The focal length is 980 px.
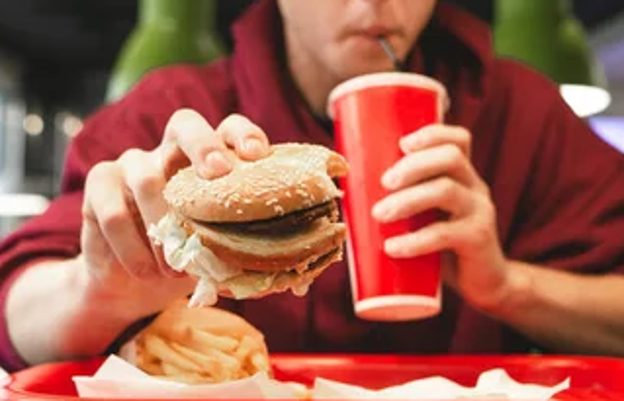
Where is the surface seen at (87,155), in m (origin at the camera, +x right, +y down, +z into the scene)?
(-0.31, -0.06, 1.34)

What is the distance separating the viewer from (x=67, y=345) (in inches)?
45.5

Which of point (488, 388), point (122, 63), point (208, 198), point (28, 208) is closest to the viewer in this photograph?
point (208, 198)

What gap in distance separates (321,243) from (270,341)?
0.60 meters

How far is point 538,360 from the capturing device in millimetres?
1198

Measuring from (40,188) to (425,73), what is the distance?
5.43 meters

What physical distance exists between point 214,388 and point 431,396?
269 mm

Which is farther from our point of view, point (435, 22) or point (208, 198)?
point (435, 22)

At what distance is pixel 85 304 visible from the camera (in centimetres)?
109

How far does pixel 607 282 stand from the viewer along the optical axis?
1399 millimetres

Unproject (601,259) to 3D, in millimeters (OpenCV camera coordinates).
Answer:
(408, 81, 1460)

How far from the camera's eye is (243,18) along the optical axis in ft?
4.87

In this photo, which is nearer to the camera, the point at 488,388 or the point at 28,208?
the point at 488,388

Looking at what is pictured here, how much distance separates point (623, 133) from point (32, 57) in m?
6.24

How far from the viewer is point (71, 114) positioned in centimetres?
1132

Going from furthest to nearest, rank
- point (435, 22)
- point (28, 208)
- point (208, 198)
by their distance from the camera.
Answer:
point (28, 208), point (435, 22), point (208, 198)

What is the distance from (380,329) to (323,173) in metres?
0.71

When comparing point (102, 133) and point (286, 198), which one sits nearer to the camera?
point (286, 198)

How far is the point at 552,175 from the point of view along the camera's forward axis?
61.1 inches

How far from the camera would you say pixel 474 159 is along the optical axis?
1.50 meters

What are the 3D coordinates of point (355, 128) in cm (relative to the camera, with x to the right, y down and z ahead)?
(5, -8, 109)

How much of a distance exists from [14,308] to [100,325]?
8.9 inches

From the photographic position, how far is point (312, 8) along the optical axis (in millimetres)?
1295
